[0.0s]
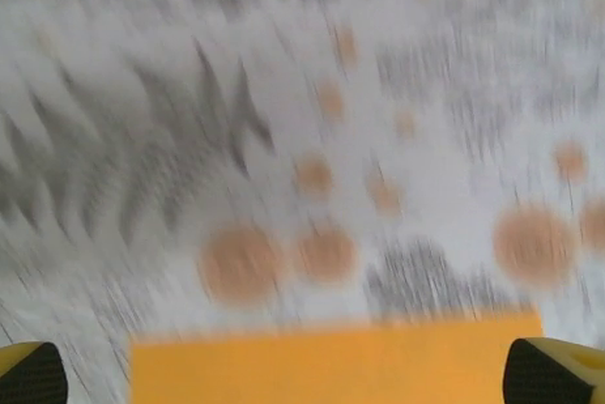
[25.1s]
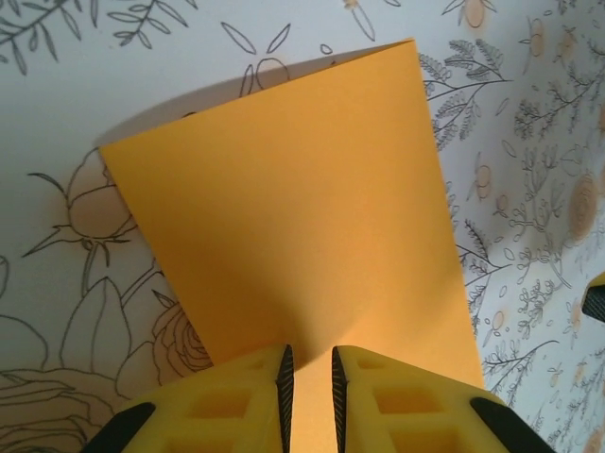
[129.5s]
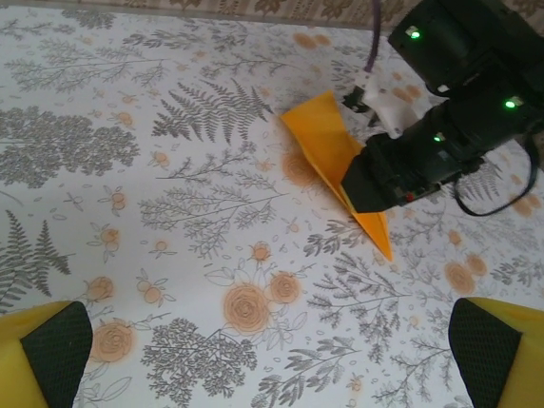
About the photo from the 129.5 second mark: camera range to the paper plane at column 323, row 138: 17.6 inches
